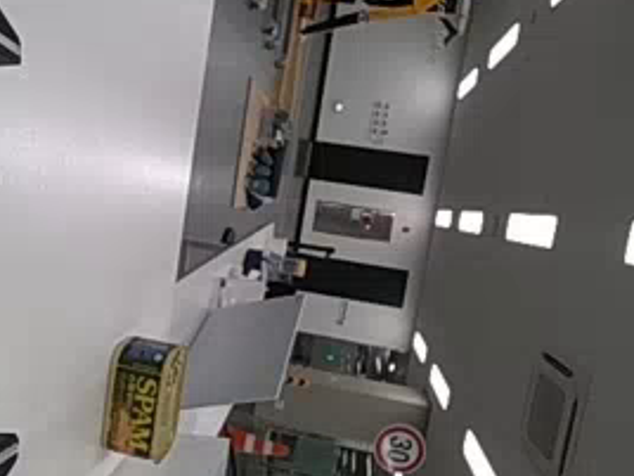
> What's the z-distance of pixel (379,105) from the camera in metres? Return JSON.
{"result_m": 9.81}
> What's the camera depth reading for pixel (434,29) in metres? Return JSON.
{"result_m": 9.69}
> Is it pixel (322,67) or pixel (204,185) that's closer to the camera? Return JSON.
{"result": "pixel (204,185)"}
